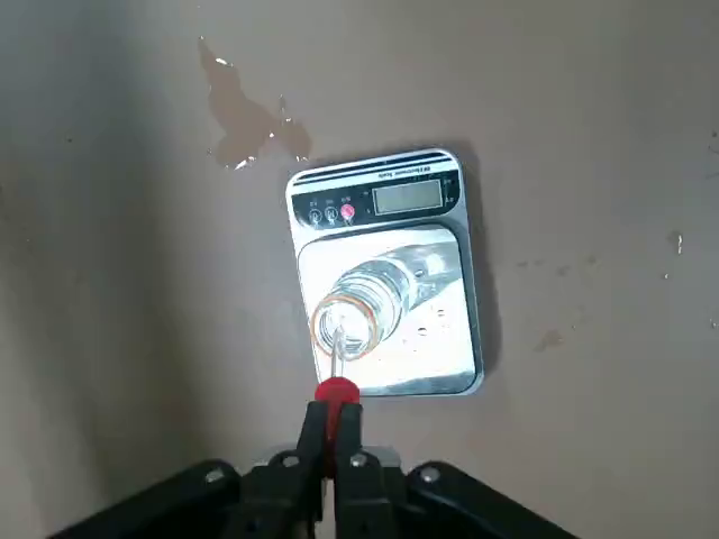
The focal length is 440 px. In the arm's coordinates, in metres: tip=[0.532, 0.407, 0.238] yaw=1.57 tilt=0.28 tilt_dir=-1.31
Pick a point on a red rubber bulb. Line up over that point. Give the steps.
Red rubber bulb: pixel (338, 391)
Where the gripper would land: (419, 293)
Error right in the image ≈ -0.002 m
Error up in the image ≈ 0.009 m, ignoring height (the point only appears below the landing spot because of the viewpoint)
Image right, in the arm's axes = (cos(yaw), sin(yaw)) = (cos(1.57), sin(1.57)) = (0.001, 1.000)
Image up, in the arm's axes = (-sin(yaw), cos(yaw)) = (-1.000, 0.001)
Move = error right × image right + error up × image up = -0.002 × (0.001, 1.000) + 0.009 × (-1.000, 0.001) = (-0.009, -0.002) m
Target = tip + move = (0.532, 0.407) + (-0.009, -0.002) = (0.523, 0.405) m
Length of the move = √((-0.009)² + (-0.002)²) = 0.009 m
Lined up before the move (within 0.02 m)? 0.009 < 0.02, so yes
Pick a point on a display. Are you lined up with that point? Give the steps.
Display: pixel (407, 199)
Where the gripper would land: (419, 293)
Error right in the image ≈ -0.013 m
Error up in the image ≈ 0.073 m
Image right, in the arm's axes = (cos(yaw), sin(yaw)) = (cos(1.57), sin(1.57)) = (0.001, 1.000)
Image up, in the arm's axes = (-sin(yaw), cos(yaw)) = (-1.000, 0.001)
Move = error right × image right + error up × image up = -0.013 × (0.001, 1.000) + 0.073 × (-1.000, 0.001) = (-0.073, -0.013) m
Target = tip + move = (0.532, 0.407) + (-0.073, -0.013) = (0.459, 0.394) m
Length of the move = √((-0.073)² + (-0.013)²) = 0.074 m
Lined up (within 0.02 m)? 0.074 ≥ 0.02, so no
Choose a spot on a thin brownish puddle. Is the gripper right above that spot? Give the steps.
Thin brownish puddle: pixel (248, 118)
Where the gripper would land: (419, 293)
Error right in the image ≈ -0.160 m
Error up in the image ≈ 0.146 m
Image right, in the arm's axes = (cos(yaw), sin(yaw)) = (cos(1.57), sin(1.57)) = (0.001, 1.000)
Image up, in the arm's axes = (-sin(yaw), cos(yaw)) = (-1.000, 0.001)
Move = error right × image right + error up × image up = -0.160 × (0.001, 1.000) + 0.146 × (-1.000, 0.001) = (-0.146, -0.160) m
Target = tip + move = (0.532, 0.407) + (-0.146, -0.160) = (0.386, 0.247) m
Length of the move = √((-0.146)² + (-0.160)²) = 0.217 m
Lined up (within 0.02 m)? 0.217 ≥ 0.02, so no
